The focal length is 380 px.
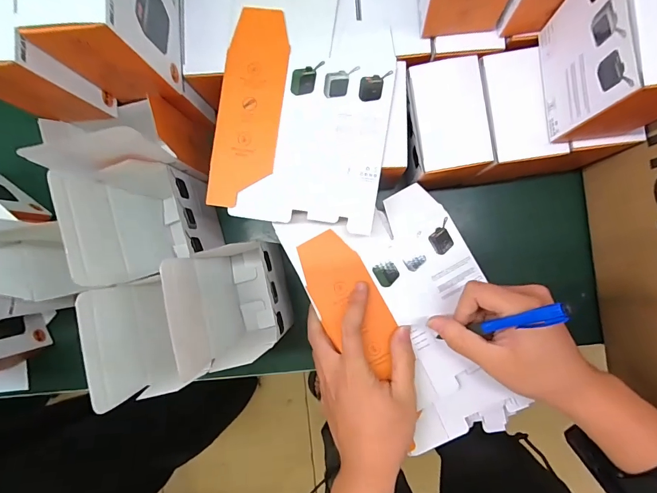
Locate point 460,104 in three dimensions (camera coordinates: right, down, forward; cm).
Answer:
(11.8, -12.7, 34.2)

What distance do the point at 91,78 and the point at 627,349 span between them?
56.5 centimetres

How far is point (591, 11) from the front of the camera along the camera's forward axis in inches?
10.22

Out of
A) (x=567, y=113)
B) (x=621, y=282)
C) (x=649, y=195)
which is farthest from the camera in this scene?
(x=621, y=282)

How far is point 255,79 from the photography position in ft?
1.154

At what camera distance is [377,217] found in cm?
37.7

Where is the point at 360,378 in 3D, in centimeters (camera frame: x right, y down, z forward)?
(2.8, 11.6, 33.6)

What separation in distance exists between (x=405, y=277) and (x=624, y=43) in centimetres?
23.2

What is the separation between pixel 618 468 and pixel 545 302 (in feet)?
0.432

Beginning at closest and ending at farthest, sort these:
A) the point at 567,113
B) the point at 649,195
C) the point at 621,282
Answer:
the point at 567,113 → the point at 649,195 → the point at 621,282

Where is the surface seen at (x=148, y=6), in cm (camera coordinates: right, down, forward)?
(-14.4, -19.2, 30.5)

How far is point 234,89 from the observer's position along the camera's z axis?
0.352 m

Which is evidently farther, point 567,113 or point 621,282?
point 621,282

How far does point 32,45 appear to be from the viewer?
0.268 m

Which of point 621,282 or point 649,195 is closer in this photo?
point 649,195

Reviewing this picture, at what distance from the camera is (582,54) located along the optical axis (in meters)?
0.274

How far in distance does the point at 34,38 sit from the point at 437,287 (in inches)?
14.71

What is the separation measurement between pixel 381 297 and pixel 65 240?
0.880 ft

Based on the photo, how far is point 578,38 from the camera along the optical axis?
0.277 m

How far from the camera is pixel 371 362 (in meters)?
0.354

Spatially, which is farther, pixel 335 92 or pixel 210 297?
pixel 210 297

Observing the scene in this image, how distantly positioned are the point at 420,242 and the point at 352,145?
4.53 inches

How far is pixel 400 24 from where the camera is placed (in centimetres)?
34.6
